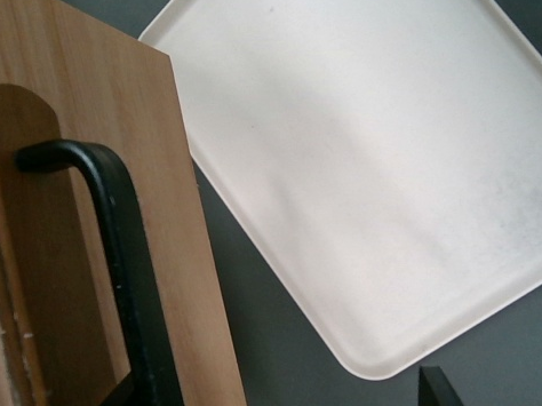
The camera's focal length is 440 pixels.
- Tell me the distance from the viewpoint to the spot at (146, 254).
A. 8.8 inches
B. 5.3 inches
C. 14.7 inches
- B.
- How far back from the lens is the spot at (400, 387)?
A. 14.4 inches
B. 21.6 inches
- A.
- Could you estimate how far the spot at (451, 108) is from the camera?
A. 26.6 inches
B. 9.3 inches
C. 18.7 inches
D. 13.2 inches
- D.
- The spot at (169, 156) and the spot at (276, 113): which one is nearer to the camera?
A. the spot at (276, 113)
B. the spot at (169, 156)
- B.
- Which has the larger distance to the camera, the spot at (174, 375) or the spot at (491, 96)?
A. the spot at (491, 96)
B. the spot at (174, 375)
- A.
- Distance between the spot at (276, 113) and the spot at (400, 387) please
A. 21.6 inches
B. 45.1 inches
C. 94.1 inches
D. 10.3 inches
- D.
